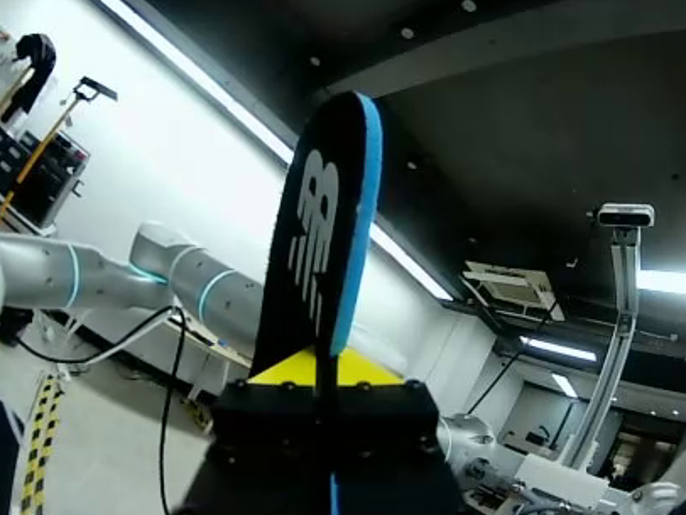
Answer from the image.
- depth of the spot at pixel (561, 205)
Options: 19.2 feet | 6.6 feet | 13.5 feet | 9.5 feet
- 9.5 feet
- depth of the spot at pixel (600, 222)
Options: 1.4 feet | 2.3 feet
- 1.4 feet
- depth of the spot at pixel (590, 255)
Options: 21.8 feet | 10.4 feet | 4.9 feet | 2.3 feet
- 10.4 feet
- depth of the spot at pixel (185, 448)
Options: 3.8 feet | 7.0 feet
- 7.0 feet
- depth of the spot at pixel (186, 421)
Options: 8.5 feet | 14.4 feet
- 8.5 feet
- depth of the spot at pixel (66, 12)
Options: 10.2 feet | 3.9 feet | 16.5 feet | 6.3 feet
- 6.3 feet
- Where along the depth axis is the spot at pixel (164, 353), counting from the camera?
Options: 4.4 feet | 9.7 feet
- 9.7 feet
